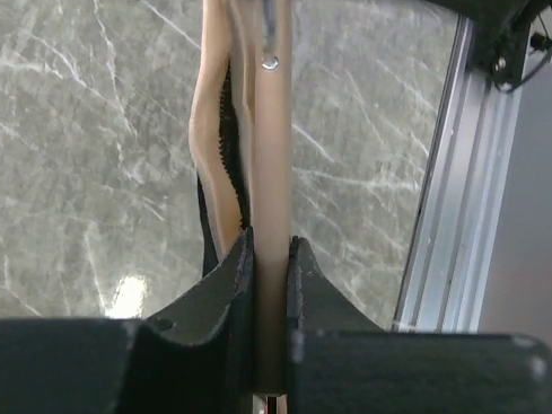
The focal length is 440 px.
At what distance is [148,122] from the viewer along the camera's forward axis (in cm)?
44.0

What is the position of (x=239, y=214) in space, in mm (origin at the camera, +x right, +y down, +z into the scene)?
(-13, 3, 157)

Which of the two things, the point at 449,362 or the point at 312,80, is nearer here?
the point at 449,362

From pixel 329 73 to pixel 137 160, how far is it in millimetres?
223

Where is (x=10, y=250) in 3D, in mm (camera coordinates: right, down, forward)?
(-237, 39, 404)

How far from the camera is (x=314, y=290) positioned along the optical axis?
96mm

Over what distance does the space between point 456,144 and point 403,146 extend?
0.066 meters

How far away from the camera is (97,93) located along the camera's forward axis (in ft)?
1.430

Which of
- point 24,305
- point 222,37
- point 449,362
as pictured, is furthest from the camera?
point 24,305

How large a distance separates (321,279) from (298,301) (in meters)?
0.015

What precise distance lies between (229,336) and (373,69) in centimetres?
47.1

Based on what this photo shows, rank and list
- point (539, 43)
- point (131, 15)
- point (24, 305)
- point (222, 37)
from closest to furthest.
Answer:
point (222, 37) → point (24, 305) → point (131, 15) → point (539, 43)

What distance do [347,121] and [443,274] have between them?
19.5 centimetres

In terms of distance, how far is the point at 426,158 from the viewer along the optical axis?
1.588ft

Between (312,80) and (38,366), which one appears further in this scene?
(312,80)

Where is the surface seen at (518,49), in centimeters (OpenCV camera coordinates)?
(29.2, -19.0, 50.8)

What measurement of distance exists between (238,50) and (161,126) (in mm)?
309

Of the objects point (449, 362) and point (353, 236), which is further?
point (353, 236)

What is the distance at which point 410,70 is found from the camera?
49.7cm

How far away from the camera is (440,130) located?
0.492 meters

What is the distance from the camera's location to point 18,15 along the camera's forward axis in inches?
17.08

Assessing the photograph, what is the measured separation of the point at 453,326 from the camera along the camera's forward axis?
1.513ft

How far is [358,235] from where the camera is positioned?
459 mm
